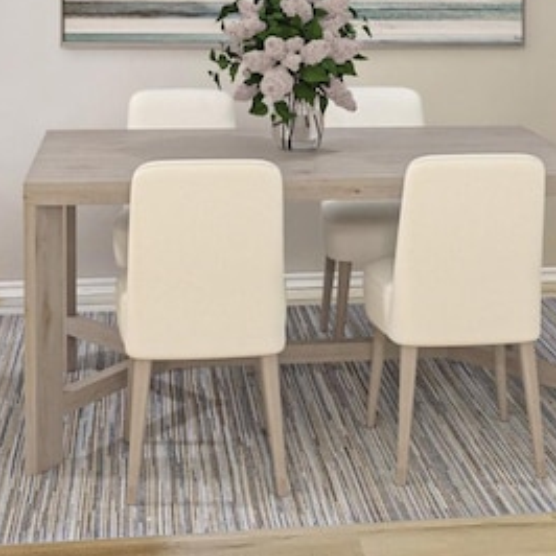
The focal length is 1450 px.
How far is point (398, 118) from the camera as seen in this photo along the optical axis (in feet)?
18.1

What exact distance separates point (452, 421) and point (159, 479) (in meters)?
1.01

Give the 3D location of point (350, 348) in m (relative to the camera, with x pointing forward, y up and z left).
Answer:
(4.56, -0.22, -0.23)

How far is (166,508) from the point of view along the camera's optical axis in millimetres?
3885

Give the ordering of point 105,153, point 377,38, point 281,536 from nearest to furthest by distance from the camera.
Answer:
point 281,536, point 105,153, point 377,38

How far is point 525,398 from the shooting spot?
443 cm

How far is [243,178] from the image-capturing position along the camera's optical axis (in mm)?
3769

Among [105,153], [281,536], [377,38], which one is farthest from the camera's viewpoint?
[377,38]

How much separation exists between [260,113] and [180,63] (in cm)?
178

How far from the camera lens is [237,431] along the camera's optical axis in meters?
4.49

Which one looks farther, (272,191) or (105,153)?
(105,153)

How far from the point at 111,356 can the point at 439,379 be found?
120cm

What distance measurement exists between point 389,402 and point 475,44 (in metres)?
2.06

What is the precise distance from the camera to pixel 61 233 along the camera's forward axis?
162 inches

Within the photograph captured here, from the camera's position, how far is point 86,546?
3.66 metres

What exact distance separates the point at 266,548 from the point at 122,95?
2.98 metres

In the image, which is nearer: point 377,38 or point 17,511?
point 17,511

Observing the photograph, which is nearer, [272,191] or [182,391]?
[272,191]

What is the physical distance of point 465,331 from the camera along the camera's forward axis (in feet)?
13.2

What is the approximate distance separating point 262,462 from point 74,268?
1.31 meters

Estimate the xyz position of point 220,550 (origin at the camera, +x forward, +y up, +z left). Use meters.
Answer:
(3.61, -0.66, 0.14)

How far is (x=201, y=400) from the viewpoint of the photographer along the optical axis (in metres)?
4.79

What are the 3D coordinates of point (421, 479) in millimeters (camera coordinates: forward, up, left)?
(4067, -560, -400)
